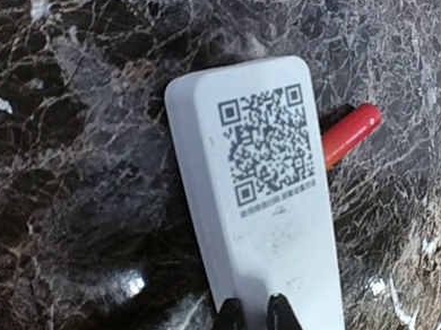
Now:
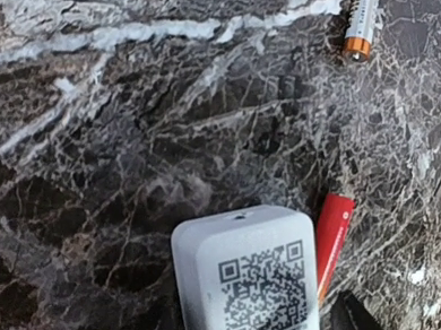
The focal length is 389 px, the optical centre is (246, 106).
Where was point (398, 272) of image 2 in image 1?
[405, 193]
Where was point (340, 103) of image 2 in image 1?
[370, 16]
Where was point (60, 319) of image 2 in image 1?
[103, 148]
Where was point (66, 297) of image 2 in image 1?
[115, 124]
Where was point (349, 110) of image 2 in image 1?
[377, 24]
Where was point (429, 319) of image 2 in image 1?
[426, 256]
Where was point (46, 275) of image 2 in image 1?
[102, 95]
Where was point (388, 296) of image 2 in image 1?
[396, 215]
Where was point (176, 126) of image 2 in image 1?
out of view
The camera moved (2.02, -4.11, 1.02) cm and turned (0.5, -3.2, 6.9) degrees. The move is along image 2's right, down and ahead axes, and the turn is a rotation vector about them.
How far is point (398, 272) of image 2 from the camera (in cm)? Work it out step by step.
Same point in image 1: (405, 193)
Lens distortion: too large to triangulate
Estimated depth ≈ 15.1 cm
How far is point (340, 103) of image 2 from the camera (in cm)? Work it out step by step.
Same point in image 1: (370, 16)
Lens distortion: too large to triangulate
Estimated depth ≈ 13.9 cm
